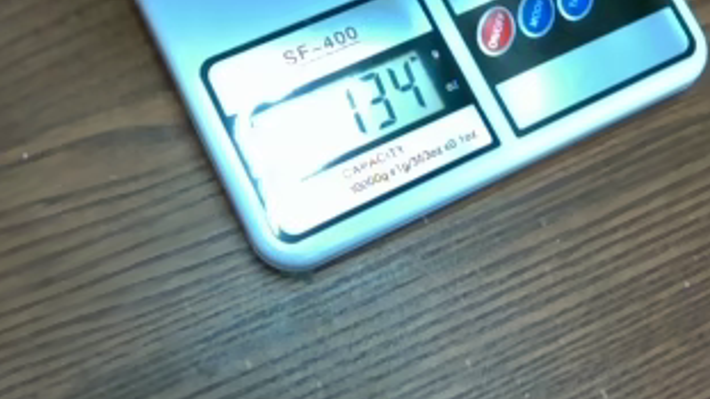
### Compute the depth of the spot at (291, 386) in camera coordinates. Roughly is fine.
199 millimeters or so.

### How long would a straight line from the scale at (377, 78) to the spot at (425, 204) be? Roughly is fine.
roughly 38 millimeters

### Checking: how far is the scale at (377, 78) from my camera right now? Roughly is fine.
It's about 209 millimeters away.

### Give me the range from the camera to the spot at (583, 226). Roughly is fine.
The camera is 220 millimeters from the spot at (583, 226).

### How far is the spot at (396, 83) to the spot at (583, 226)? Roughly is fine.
That's roughly 70 millimeters.

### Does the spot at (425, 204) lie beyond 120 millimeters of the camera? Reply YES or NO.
YES.

